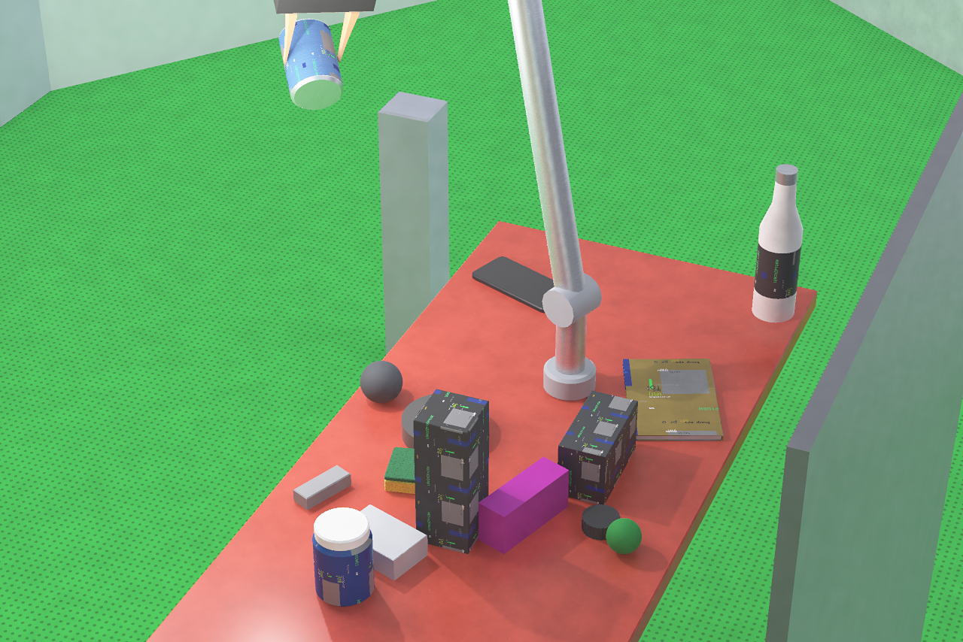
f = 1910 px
Question: Depth estimate for the bottle at (779,252), please. A rough figure will do.
Answer: 2.6 metres

Question: what is distance of the block at (523,504) to the camera
A rough figure will do.
Answer: 2.3 metres

Question: Between the surface at (370,564) and the book at (673,399), which is nearer the lens?
Answer: the surface at (370,564)

